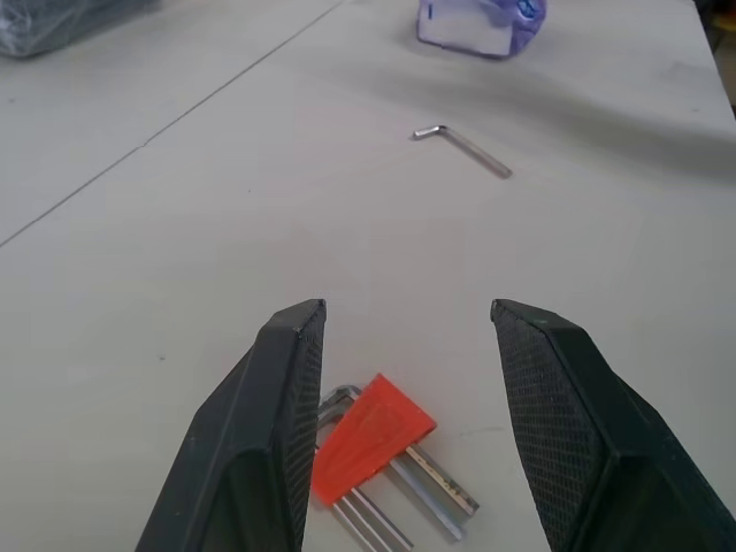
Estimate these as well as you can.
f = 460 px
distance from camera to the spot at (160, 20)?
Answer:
In this image, the depth of the spot at (160, 20) is roughly 39 centimetres.
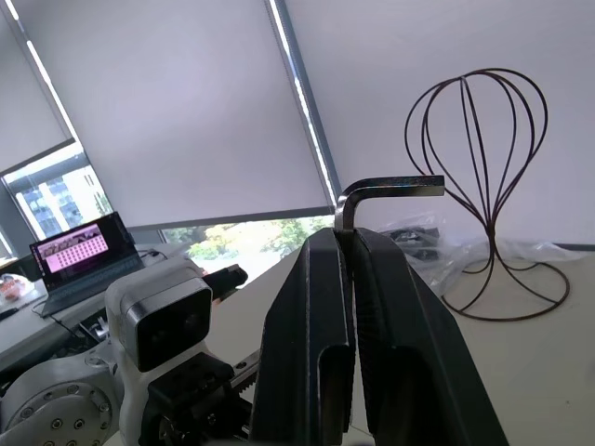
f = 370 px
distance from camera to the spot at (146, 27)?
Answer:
In this image, the depth of the spot at (146, 27) is roughly 101 centimetres.
